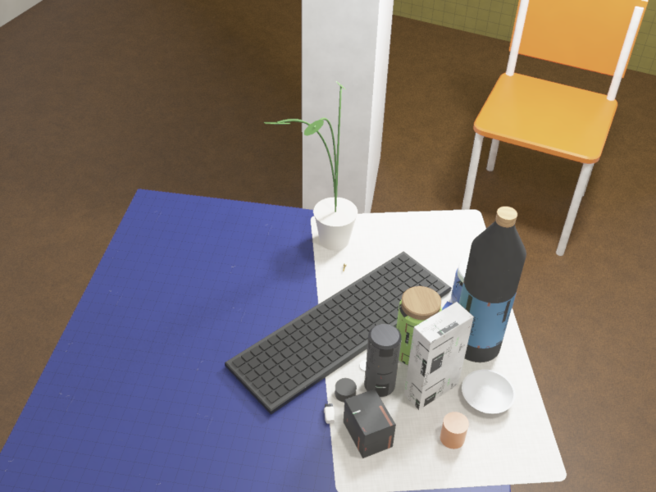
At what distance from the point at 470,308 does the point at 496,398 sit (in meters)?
0.16

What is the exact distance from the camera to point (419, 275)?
1.51 metres

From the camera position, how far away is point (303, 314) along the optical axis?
1.43 metres

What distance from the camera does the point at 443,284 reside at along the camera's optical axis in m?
1.49

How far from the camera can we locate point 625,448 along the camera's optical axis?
2353 mm

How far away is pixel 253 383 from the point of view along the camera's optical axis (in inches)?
51.87

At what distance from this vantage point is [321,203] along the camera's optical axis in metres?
1.56

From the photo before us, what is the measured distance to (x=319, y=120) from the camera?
1266mm

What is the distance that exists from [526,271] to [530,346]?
357 millimetres

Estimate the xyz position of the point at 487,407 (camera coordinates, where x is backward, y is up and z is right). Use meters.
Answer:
(-1.308, -0.268, 0.265)

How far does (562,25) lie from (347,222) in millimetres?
1669

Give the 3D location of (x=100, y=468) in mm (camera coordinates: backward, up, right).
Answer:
(-1216, -344, -352)

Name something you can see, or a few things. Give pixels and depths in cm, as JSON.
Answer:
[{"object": "box", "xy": [437, 355], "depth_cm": 122.4}, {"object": "plug", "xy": [329, 413], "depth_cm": 128.3}]

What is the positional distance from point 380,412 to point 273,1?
11.657ft

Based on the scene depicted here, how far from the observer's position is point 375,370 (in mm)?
1273

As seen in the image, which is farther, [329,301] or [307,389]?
[329,301]

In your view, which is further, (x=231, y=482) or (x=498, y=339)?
(x=498, y=339)
